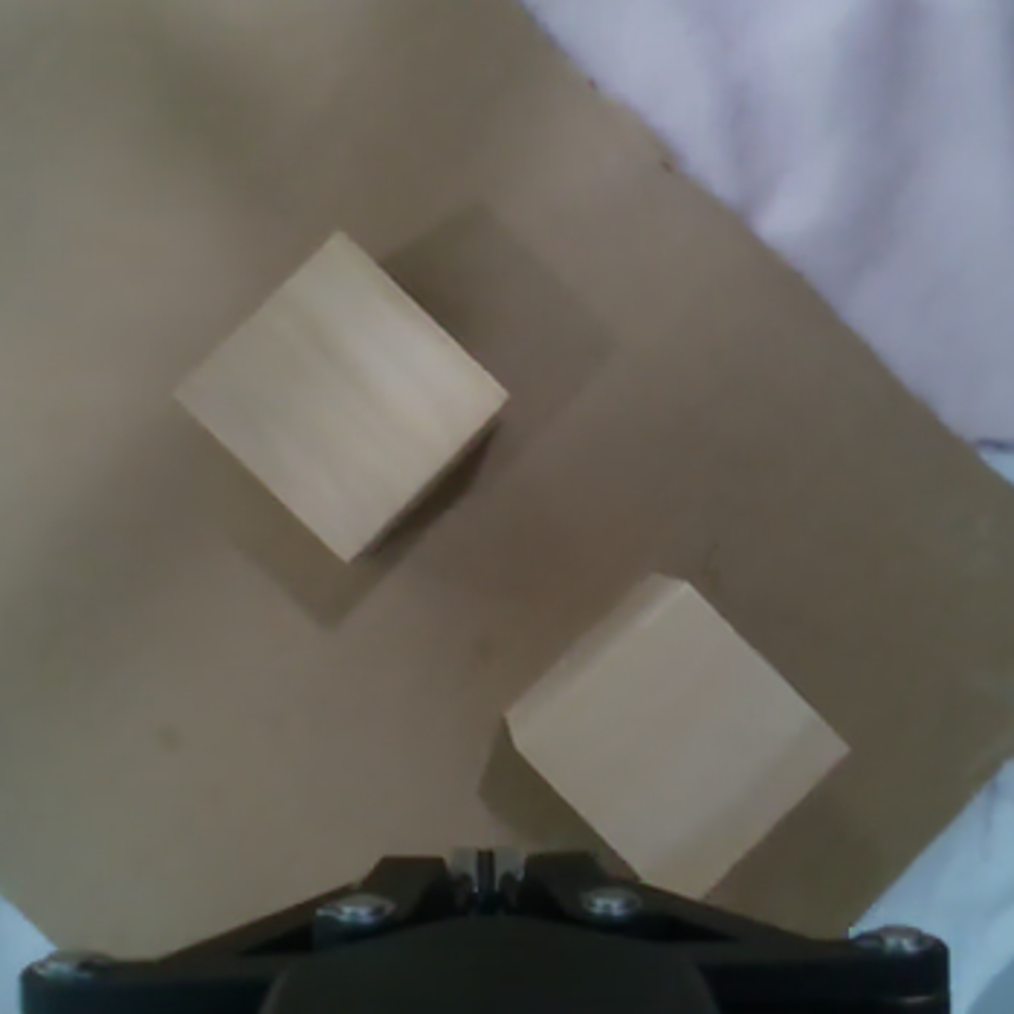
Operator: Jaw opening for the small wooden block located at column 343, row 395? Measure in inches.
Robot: 2.4 in.
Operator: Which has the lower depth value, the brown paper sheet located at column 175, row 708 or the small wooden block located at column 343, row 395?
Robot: The small wooden block.
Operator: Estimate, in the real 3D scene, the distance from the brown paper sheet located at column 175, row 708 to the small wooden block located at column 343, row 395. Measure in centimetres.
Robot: 11.7 cm.
